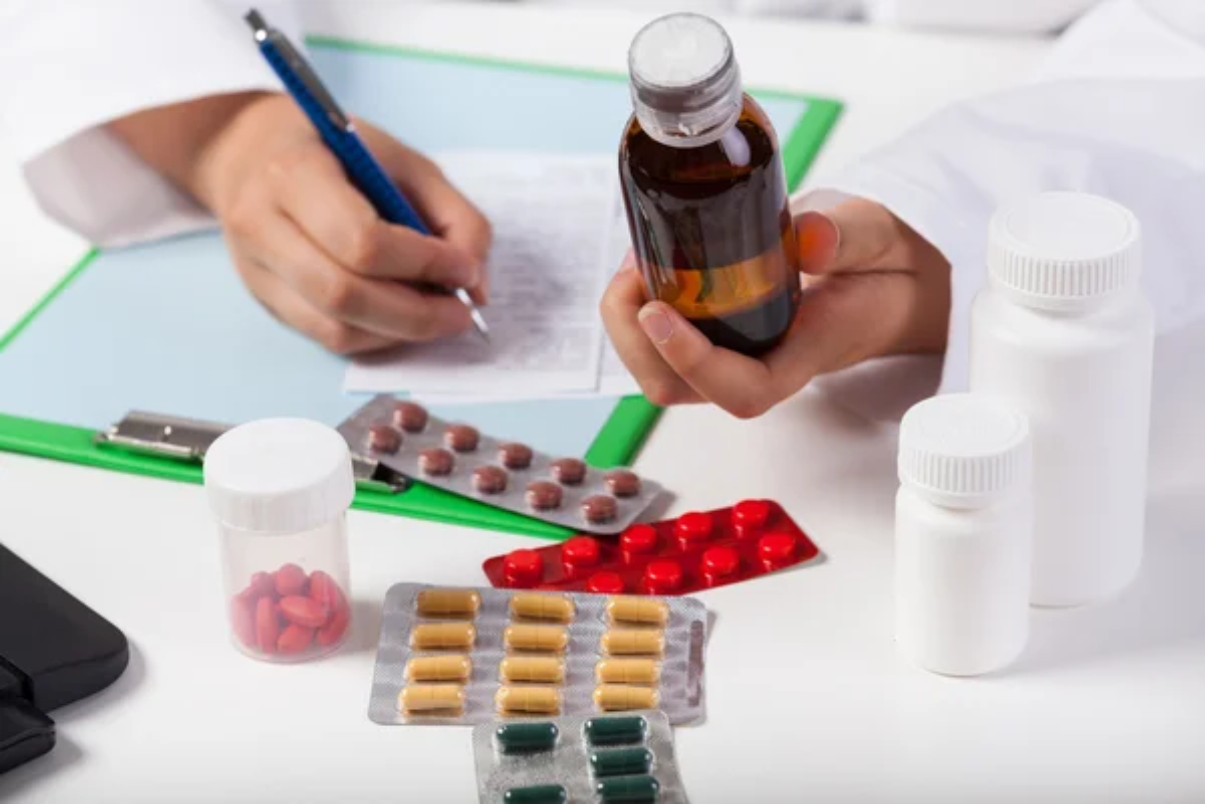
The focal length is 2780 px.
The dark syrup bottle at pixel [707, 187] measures 47 mm across.
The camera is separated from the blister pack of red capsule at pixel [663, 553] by 885 mm.
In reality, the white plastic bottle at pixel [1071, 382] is 51 mm wide.
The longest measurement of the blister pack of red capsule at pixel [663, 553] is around 101 mm.
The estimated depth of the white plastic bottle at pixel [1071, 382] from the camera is 814 mm.
